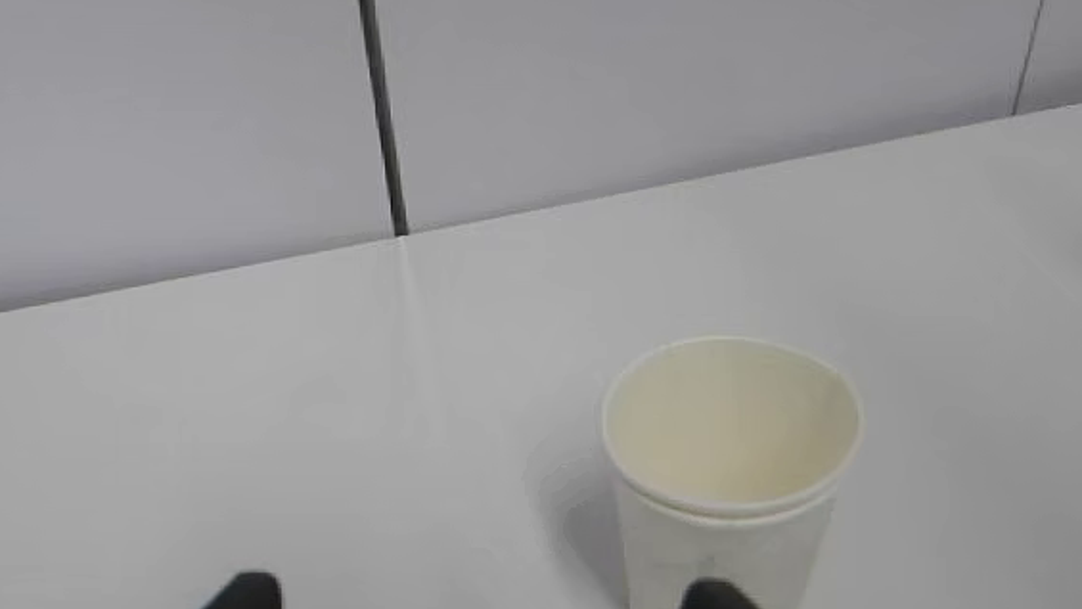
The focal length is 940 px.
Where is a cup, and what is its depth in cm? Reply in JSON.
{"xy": [730, 433], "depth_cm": 29.9}
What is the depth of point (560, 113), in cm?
51.8
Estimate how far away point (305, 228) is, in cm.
52.7
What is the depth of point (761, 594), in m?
0.261
